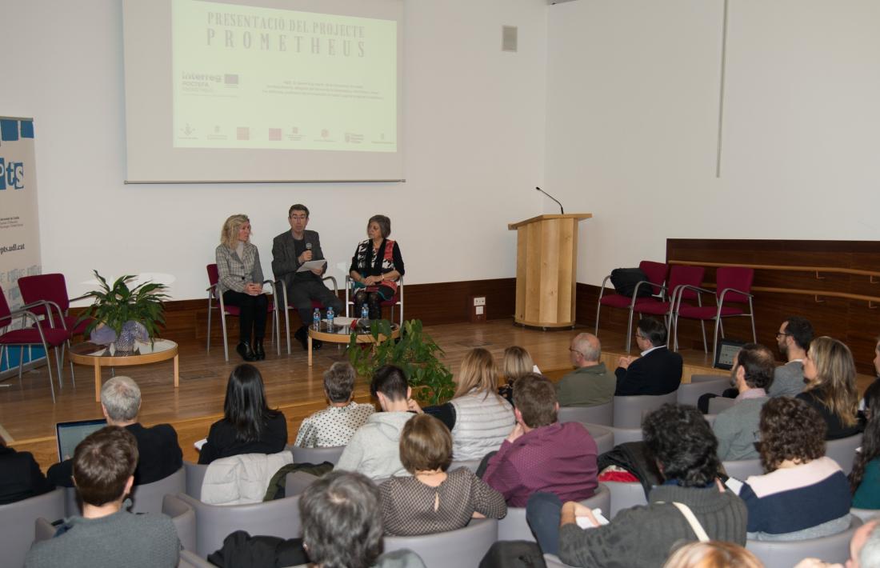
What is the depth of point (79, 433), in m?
3.65
